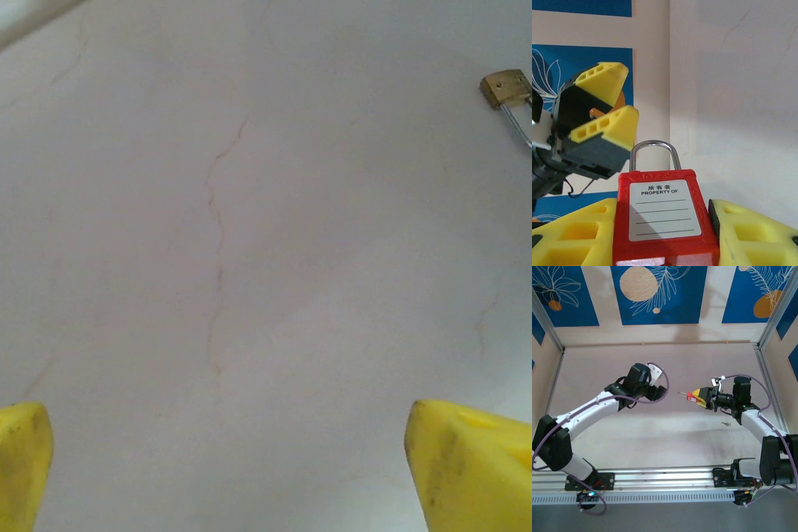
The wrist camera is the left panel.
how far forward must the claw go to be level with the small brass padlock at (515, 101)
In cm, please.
28.4 centimeters

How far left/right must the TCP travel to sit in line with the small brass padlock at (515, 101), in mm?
Right by 219 millimeters

